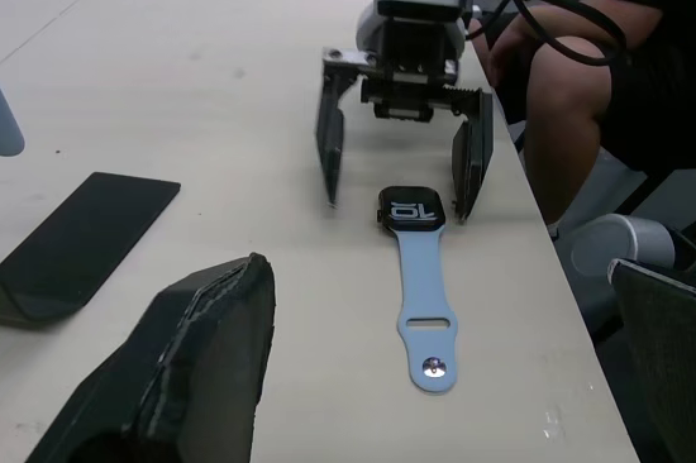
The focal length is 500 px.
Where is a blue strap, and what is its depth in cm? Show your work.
Location: (430, 347)
Opposite edges: (401, 309), (450, 309)
Apparent span = 450 - 401 = 49 px
Real span ≈ 2.3 cm
Distance from the camera = focal length * real span / apparent span = 500 * 2.3 / 49 = 23.5 cm
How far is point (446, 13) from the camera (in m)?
0.24
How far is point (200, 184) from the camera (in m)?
0.29
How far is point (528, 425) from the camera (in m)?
0.19
